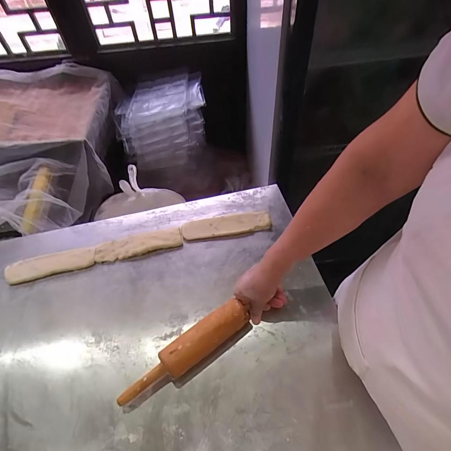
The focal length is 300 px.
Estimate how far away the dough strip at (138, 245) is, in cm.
68.0
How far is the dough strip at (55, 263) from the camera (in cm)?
66.2
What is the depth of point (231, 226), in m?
0.693
